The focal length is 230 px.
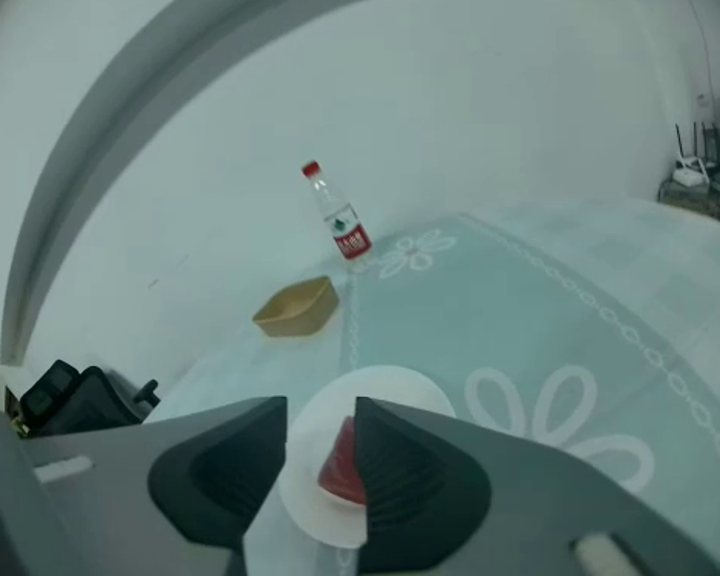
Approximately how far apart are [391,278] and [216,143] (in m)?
0.556

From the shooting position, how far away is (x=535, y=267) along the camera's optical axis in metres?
0.250

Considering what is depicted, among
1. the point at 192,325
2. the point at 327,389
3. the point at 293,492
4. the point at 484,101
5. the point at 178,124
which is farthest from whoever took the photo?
the point at 192,325

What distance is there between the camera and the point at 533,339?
7.27 inches

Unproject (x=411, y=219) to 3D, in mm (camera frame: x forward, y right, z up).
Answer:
(619, 141, 184)

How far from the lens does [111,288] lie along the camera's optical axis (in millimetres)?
569

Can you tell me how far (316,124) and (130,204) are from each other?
1.997ft

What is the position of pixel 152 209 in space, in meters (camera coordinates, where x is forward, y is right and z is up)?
(0.503, -0.605, 0.242)

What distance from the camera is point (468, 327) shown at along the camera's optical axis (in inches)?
9.26

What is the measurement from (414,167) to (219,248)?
0.581 m

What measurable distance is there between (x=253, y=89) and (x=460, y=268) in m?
0.622

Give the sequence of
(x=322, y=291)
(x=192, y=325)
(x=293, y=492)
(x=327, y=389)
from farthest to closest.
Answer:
(x=192, y=325), (x=322, y=291), (x=327, y=389), (x=293, y=492)

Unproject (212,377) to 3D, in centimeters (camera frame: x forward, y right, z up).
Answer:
(39.4, -29.7, -18.6)

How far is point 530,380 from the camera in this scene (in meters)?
0.158

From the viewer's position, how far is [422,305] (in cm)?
30.0

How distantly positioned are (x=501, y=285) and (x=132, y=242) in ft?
3.090

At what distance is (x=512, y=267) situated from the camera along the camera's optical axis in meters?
0.272

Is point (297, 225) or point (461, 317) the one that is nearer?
point (461, 317)

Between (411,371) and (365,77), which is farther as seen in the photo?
(365,77)

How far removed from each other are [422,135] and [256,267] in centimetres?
57.5

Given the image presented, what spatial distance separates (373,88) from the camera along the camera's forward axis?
18.61 inches

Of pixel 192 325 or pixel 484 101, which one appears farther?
pixel 192 325

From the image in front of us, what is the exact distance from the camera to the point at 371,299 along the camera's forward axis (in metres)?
0.370
